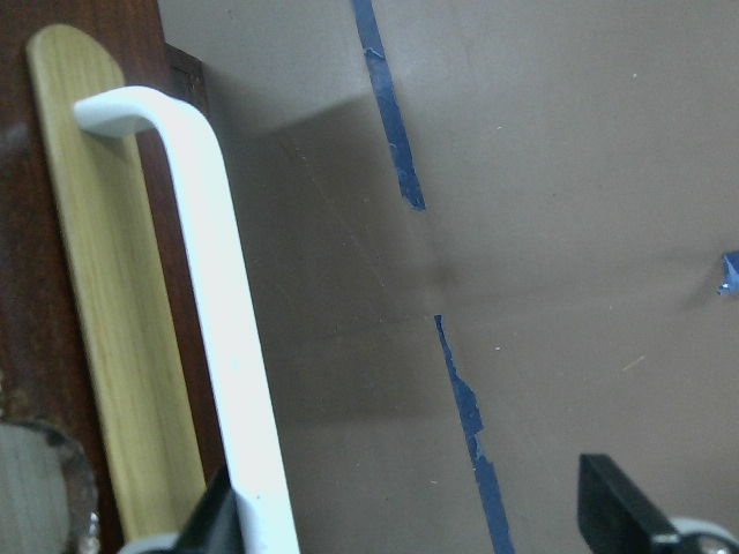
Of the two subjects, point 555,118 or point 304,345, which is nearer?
point 555,118

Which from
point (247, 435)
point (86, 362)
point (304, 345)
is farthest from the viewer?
point (304, 345)

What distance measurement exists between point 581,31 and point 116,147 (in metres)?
0.194

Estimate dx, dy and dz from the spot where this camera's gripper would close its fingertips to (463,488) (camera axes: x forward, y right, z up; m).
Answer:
(0.107, 0.033, -0.048)

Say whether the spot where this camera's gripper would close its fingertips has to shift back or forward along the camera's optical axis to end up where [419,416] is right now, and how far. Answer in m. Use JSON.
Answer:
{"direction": "forward", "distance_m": 0.112}

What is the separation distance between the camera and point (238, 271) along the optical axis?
12.8 centimetres

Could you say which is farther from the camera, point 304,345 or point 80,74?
point 304,345

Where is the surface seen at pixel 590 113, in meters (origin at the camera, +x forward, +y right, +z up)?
(0.233, 0.093, 0.070)

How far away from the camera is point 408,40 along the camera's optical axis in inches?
10.20

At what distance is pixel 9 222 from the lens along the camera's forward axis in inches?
5.32

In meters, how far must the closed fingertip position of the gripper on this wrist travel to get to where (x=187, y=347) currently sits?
0.080

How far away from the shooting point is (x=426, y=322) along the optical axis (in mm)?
267

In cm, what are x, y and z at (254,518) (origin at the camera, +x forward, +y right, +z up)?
(12.1, -2.8, -5.6)

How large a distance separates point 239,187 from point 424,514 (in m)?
0.202

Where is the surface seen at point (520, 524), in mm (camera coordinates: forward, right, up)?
(258, 70, -122)

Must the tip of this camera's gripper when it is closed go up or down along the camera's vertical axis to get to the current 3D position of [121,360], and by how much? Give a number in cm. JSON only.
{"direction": "up", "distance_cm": 3.6}

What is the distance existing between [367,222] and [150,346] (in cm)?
14.5

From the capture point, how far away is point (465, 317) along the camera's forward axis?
25.9cm

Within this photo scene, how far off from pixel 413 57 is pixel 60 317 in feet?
0.639

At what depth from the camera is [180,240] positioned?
0.175 metres

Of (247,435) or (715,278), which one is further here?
(715,278)

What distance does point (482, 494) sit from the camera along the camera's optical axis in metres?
0.263

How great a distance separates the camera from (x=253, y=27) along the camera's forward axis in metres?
0.289

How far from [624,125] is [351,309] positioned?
6.08 inches

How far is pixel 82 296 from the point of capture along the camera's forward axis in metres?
0.140

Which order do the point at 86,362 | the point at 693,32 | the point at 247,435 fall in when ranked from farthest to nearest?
the point at 693,32 > the point at 86,362 > the point at 247,435

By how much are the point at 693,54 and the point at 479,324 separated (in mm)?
145
